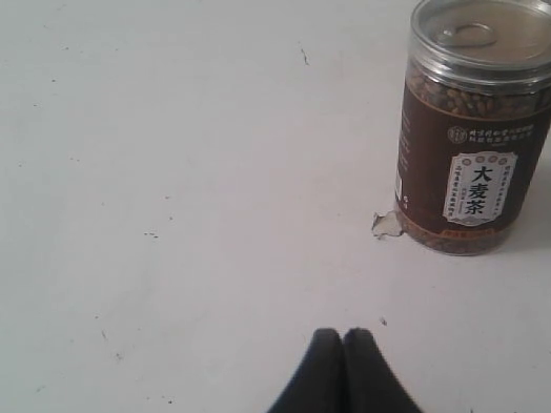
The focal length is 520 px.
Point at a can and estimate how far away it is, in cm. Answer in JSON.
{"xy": [489, 60], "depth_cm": 21.7}
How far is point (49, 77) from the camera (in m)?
0.443
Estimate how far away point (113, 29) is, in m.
0.503
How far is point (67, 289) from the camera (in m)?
0.286
